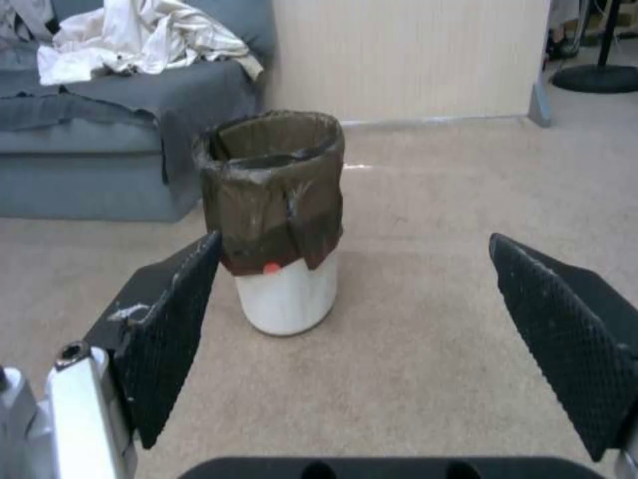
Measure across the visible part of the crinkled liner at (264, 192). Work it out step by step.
Actual span ~ 21.3 cm
Endpoints: (202, 198), (339, 186)
Span in the image = sqrt((339 - 202)**2 + (198 - 186)**2) = 138 px
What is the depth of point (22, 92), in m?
0.880
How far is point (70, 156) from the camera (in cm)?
90.1
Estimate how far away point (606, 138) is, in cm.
112.1
